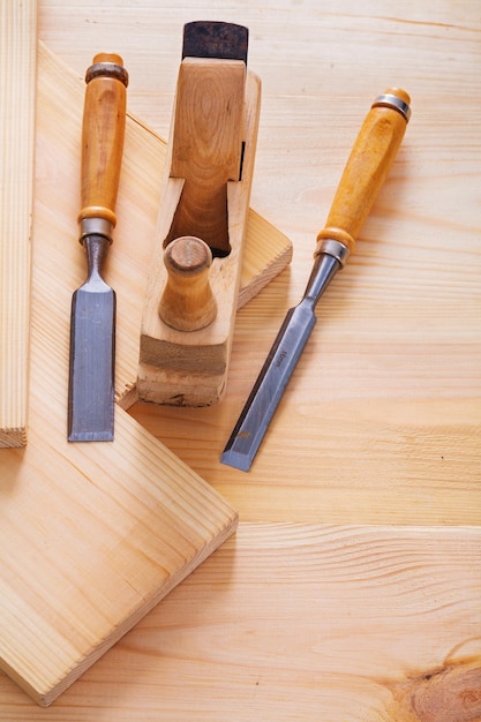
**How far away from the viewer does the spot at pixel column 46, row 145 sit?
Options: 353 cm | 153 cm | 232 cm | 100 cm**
100 cm

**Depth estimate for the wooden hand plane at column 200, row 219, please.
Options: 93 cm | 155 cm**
93 cm

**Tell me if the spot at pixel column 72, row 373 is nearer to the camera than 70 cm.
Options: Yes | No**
No

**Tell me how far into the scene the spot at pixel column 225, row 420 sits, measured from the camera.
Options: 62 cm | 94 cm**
94 cm

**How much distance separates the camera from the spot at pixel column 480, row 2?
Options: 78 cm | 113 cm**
113 cm

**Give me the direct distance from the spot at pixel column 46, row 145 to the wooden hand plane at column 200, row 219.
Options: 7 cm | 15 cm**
15 cm

